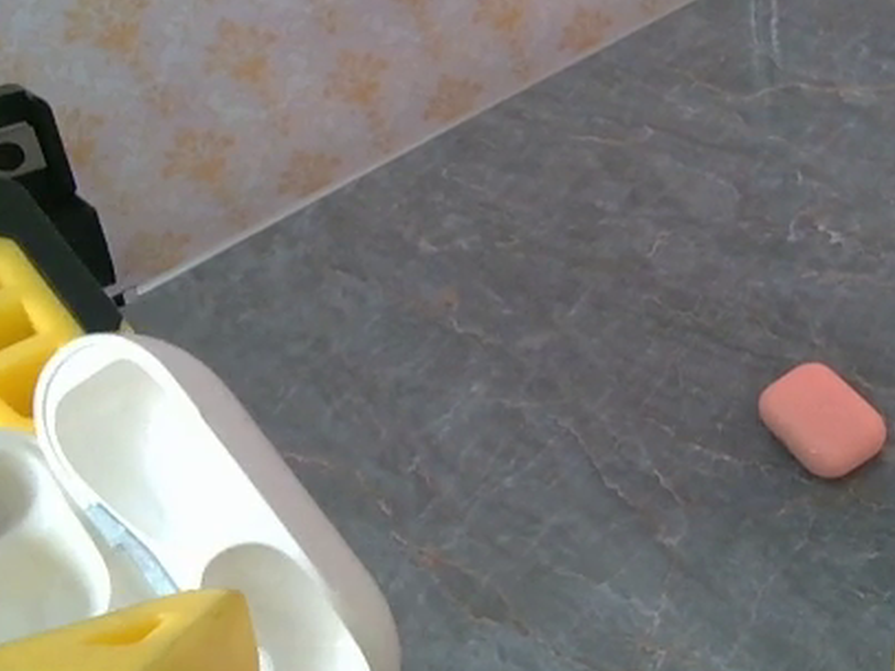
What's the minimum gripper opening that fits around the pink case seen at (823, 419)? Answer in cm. around 6.0 cm
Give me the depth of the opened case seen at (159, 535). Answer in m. around 0.105 m
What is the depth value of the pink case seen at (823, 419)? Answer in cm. around 41.6 cm
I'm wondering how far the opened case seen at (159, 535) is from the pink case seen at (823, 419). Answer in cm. around 35.6 cm
